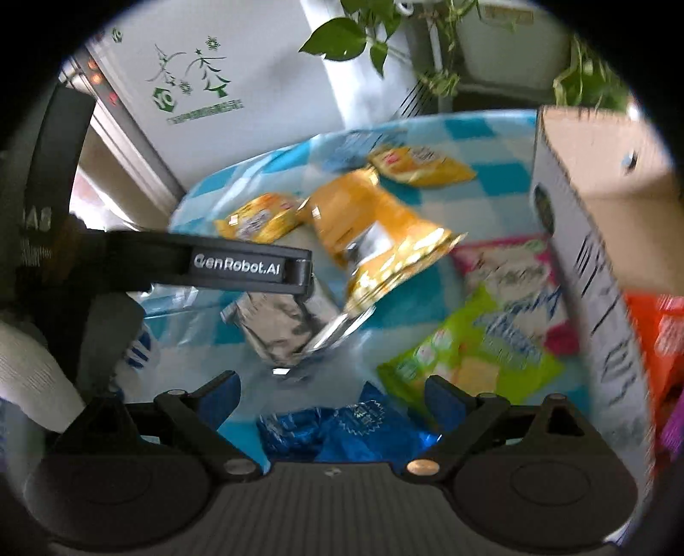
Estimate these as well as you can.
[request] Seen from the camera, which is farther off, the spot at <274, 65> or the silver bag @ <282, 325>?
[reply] The spot at <274, 65>
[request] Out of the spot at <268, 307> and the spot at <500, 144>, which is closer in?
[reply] The spot at <268, 307>
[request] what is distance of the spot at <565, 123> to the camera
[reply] About 151 millimeters
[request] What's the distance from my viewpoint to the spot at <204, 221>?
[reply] About 330 millimeters
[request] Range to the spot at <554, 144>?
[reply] About 143 millimeters
